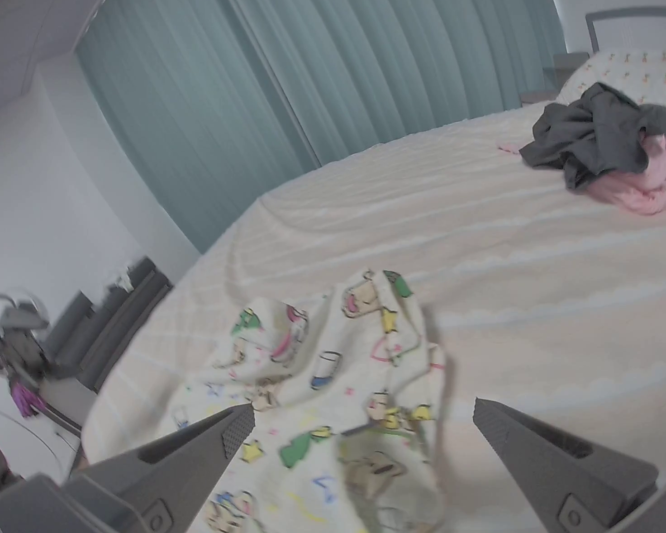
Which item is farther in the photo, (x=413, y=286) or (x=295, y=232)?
(x=295, y=232)

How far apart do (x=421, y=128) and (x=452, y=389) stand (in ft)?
4.875

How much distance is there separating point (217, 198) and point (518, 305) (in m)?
2.156

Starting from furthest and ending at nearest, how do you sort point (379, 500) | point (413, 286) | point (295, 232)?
point (295, 232)
point (413, 286)
point (379, 500)

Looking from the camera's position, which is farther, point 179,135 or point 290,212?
point 179,135

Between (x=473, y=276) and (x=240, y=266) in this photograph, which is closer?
(x=473, y=276)

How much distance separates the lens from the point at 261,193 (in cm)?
178.4

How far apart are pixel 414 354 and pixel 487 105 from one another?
1564mm

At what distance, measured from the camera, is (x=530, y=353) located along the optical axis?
13.5 cm

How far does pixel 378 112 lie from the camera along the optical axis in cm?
124.3

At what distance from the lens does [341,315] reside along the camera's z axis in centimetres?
17.8

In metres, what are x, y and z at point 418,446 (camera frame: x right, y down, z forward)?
(0.052, 0.112, 0.115)

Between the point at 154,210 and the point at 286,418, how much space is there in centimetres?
253.4

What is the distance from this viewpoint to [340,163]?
1085mm

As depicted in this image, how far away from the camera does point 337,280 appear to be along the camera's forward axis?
335 mm

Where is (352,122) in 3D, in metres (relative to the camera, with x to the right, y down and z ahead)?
(0.104, -0.880, 1.317)

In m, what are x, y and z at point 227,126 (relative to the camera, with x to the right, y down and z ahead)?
(-0.751, -0.985, 1.468)

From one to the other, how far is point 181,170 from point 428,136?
75.68 inches

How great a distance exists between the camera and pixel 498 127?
0.594 m

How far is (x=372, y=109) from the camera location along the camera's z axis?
4.075 ft

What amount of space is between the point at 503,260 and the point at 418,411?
187 millimetres

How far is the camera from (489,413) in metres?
0.068

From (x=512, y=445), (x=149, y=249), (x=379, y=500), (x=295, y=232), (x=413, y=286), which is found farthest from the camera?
(x=149, y=249)
